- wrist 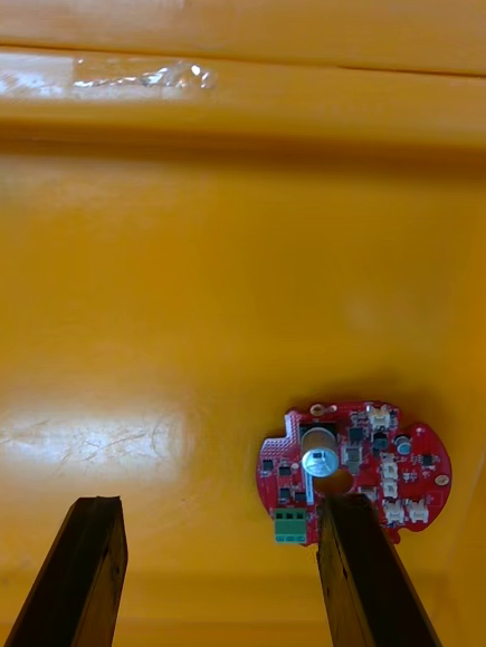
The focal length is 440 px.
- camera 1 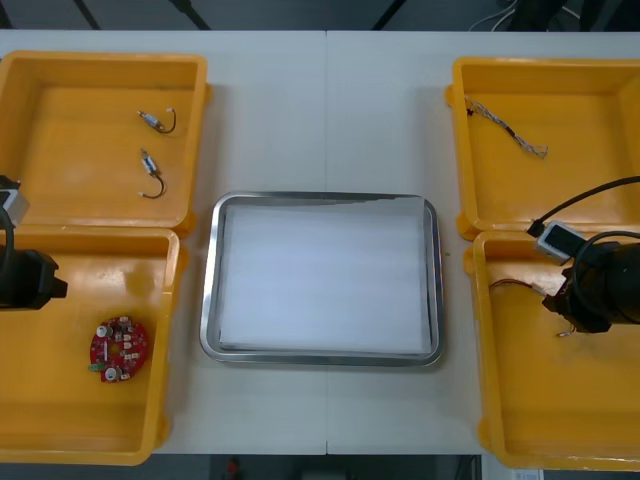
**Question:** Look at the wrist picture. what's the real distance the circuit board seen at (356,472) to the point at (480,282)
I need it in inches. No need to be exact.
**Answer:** My estimate is 4in.

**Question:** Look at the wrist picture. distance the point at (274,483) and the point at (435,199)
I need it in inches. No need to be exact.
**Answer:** Somewhere around 6in.

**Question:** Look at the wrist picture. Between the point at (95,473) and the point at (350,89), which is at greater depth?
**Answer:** That would be the point at (95,473).

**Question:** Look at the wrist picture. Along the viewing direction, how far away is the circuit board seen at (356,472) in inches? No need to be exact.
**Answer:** It's roughly 8in from the lens.

